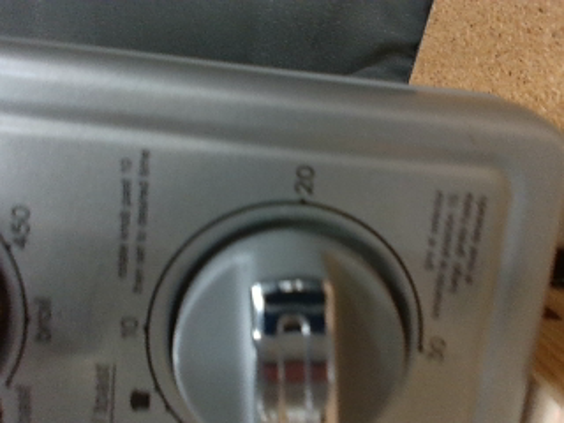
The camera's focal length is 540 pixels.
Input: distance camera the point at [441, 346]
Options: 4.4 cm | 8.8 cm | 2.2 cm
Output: 8.8 cm
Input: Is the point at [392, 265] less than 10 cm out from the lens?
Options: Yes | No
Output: Yes
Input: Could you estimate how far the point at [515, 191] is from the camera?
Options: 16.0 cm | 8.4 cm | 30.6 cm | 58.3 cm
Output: 8.4 cm
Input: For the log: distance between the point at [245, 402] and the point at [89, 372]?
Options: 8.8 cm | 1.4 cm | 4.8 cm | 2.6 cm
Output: 2.6 cm
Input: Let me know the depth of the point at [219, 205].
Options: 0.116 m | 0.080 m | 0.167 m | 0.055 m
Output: 0.080 m
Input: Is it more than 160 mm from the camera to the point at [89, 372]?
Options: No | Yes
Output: No
